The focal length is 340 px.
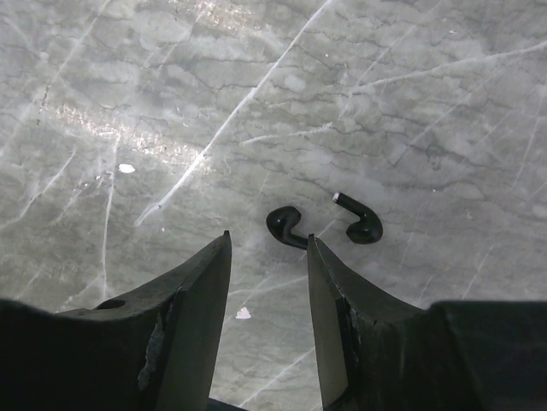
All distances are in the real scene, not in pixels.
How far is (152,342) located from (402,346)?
4.5 cm

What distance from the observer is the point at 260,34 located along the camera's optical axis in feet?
0.507

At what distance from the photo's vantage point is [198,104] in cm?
16.6

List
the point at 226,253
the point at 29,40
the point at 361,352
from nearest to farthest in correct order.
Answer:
the point at 361,352 < the point at 226,253 < the point at 29,40

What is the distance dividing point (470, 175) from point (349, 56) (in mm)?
85

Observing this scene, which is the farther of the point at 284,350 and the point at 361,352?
the point at 284,350

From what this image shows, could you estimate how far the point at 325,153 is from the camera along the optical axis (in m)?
0.170

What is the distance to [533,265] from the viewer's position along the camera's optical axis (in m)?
0.182

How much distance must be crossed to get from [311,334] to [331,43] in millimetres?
161

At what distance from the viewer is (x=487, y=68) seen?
0.153m

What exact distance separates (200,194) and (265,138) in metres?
0.046

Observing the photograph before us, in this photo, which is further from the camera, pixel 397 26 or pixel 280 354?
pixel 280 354

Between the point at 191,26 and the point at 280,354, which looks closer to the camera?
the point at 191,26

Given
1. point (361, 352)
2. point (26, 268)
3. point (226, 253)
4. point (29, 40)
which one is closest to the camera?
point (361, 352)

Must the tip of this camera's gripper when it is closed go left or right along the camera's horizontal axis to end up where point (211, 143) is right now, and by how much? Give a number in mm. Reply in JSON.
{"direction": "left", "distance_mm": 29}

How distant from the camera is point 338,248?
0.185m

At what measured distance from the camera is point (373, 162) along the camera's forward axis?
170 mm

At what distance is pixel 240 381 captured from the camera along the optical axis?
0.718ft

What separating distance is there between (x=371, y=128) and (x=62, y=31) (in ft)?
0.510

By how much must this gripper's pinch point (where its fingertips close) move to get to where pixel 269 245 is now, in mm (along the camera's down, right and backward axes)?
(5, 0, -38)

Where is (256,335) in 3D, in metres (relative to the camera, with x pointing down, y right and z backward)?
(0.081, -0.014, -0.206)

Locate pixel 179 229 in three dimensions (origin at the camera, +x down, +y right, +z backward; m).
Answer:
(0.014, -0.056, -0.187)

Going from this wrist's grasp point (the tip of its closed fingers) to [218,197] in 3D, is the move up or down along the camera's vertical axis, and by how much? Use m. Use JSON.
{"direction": "up", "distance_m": 0.022}

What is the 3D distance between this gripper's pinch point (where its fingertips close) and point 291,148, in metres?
0.052

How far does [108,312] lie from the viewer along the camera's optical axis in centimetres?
6.6

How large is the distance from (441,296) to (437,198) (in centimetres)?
6.0

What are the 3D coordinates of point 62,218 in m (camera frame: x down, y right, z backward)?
(0.009, -0.124, -0.190)
